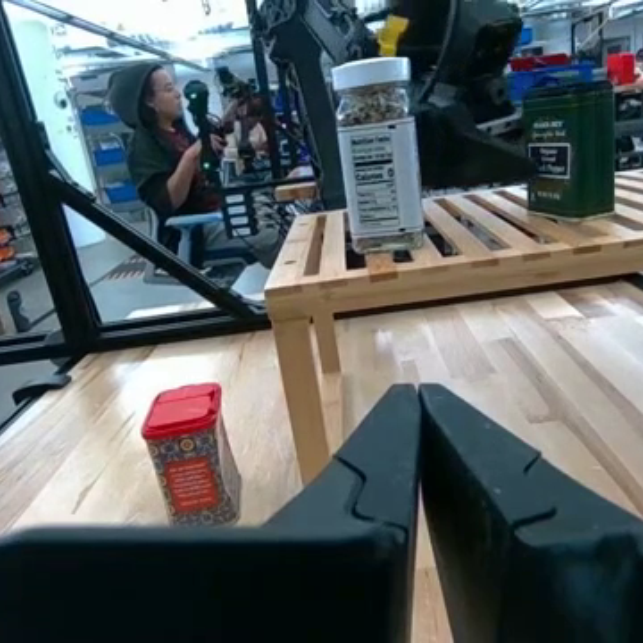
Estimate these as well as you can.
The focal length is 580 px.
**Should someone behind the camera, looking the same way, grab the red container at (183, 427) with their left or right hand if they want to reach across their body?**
right

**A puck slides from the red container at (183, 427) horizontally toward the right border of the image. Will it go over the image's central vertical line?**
yes

